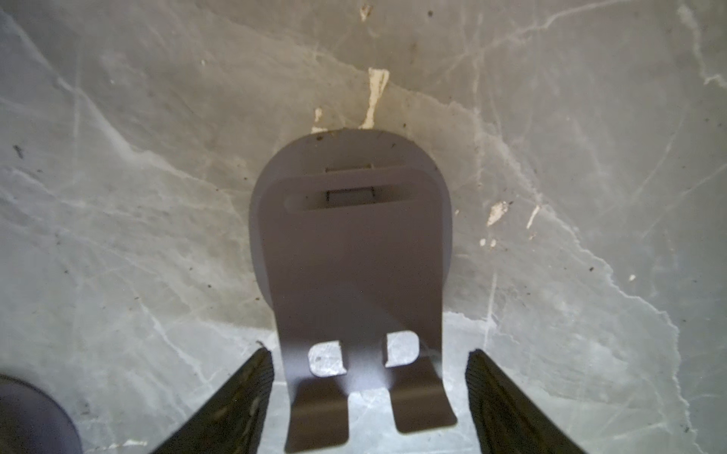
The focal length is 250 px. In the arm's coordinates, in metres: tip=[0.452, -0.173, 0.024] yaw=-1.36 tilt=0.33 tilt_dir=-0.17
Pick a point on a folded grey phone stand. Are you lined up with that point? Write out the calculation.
Folded grey phone stand: at (350, 251)
Where the gripper would land: (365, 363)
Offset right in the picture ≈ -0.005 m
Offset up in the picture ≈ 0.043 m
Picture right, in the arm's axes = (cos(yaw), sin(yaw)) = (cos(-1.36), sin(-1.36)) = (0.209, -0.978)
Picture up, in the arm's axes = (-sin(yaw), cos(yaw)) = (0.978, 0.209)
Move = offset right × picture right + offset up × picture up = -0.005 × (0.209, -0.978) + 0.043 × (0.978, 0.209) = (0.041, 0.014) m
Goal = tip + move = (0.452, -0.173) + (0.041, 0.014) = (0.493, -0.159) m
Distance to move = √(0.041² + 0.014²) = 0.043 m
Lined up (within 0.02 m)? 0.043 ≥ 0.02, so no
